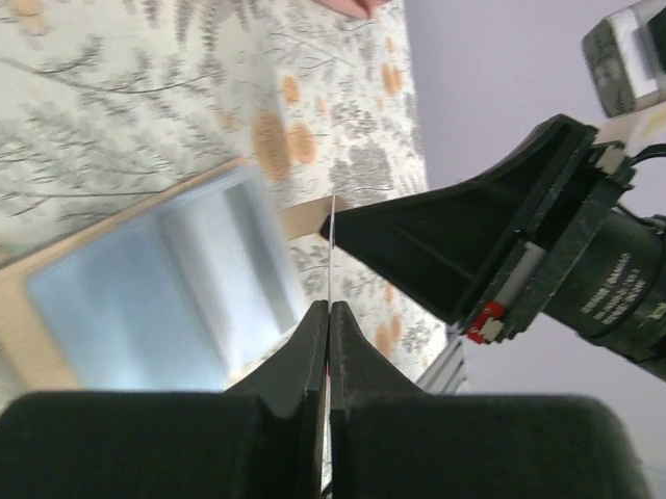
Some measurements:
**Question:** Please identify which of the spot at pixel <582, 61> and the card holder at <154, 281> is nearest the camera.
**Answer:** The card holder at <154, 281>.

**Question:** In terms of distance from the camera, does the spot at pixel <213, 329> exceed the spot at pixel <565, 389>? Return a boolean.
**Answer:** False

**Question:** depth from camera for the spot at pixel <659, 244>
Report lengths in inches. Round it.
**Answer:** 7 inches.

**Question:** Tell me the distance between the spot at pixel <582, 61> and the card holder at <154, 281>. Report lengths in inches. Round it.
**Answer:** 24 inches.

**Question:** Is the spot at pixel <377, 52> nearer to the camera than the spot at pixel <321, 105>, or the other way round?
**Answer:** The spot at pixel <321, 105>.

